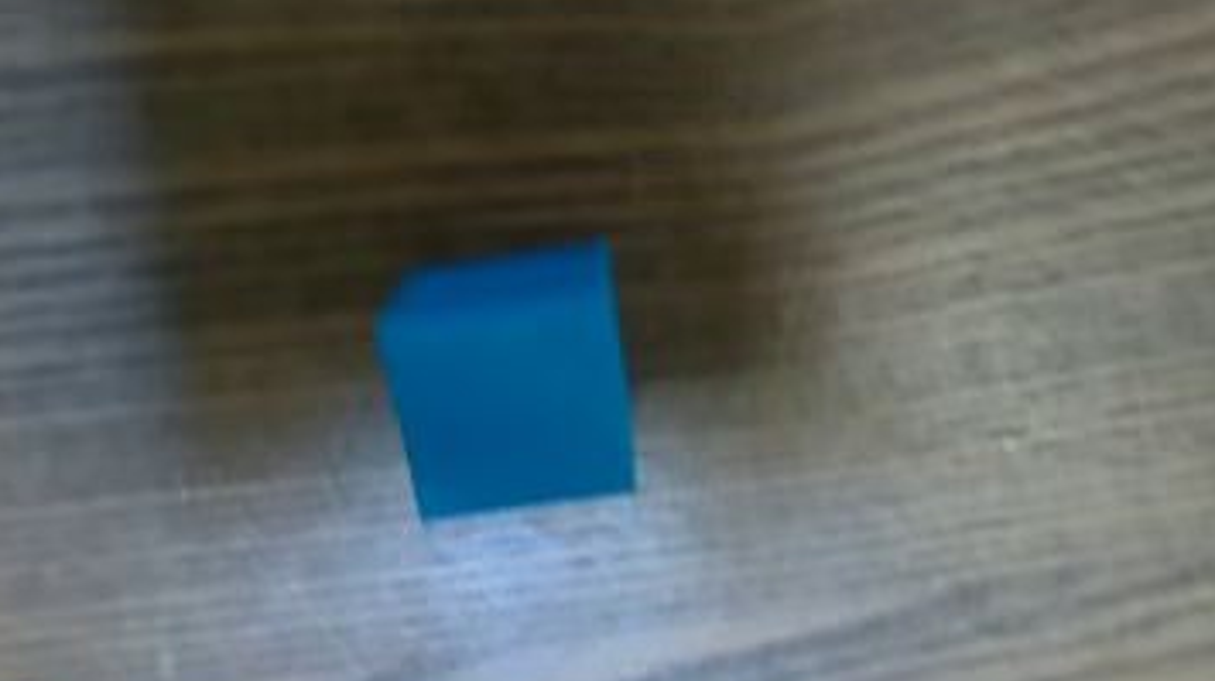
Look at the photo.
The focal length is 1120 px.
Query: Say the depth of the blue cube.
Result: Depth: 0.125 meters.
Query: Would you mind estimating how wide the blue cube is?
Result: About 0.026 meters.
